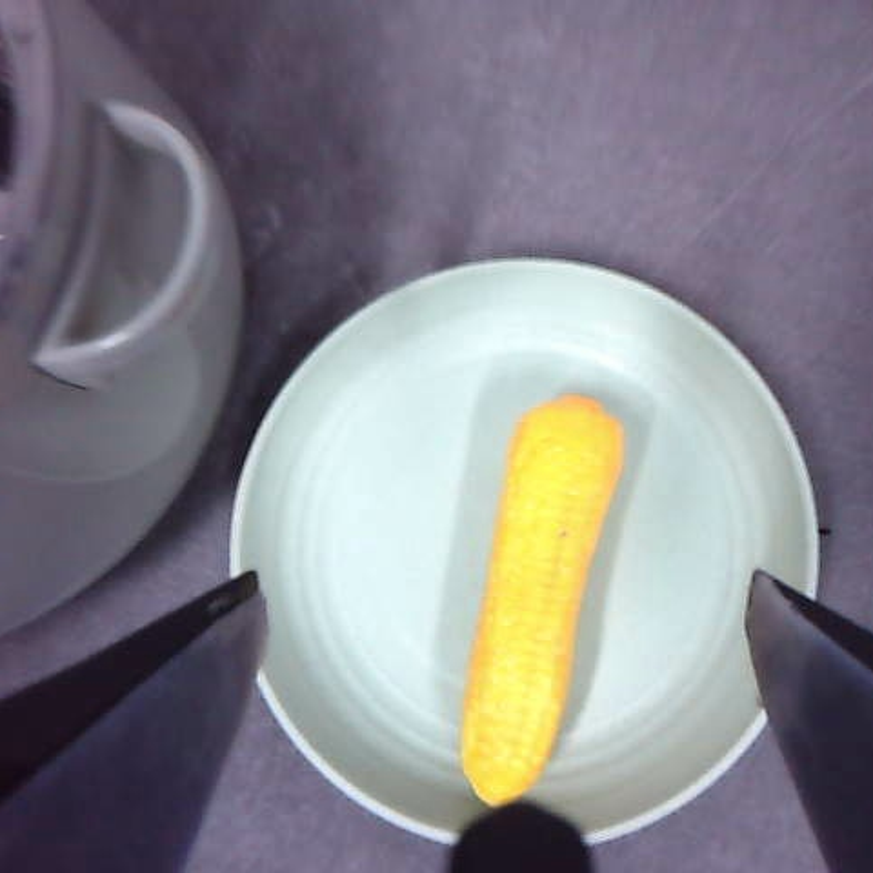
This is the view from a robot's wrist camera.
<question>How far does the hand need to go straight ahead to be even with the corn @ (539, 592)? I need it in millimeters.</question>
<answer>around 112 mm</answer>
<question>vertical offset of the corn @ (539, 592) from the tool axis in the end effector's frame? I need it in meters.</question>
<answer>down by 0.071 m</answer>
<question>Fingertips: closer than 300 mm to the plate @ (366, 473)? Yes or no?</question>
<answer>yes</answer>
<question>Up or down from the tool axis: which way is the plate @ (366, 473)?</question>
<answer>down</answer>
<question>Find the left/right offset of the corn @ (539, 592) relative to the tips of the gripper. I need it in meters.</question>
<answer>right by 0.011 m</answer>
